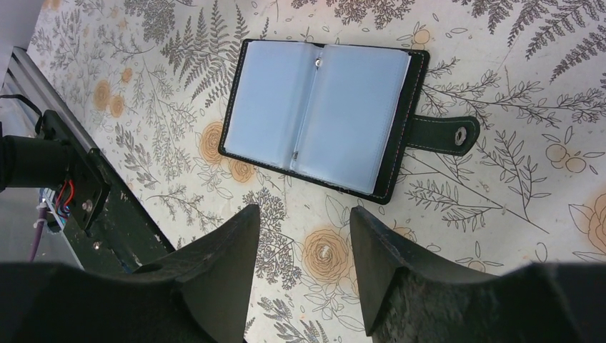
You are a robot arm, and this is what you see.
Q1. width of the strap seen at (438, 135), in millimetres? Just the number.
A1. 22

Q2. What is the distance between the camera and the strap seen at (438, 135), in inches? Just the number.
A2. 7.6

